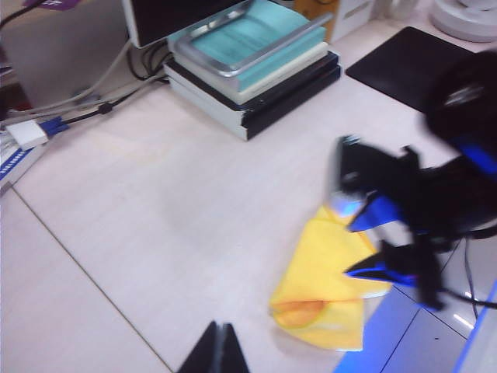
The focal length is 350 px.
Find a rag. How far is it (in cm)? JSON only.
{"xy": [326, 288], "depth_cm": 42.1}
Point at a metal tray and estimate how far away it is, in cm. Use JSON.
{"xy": [256, 40], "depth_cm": 64.8}
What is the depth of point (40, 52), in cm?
54.6
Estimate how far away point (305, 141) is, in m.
0.632
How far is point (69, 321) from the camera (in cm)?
41.1
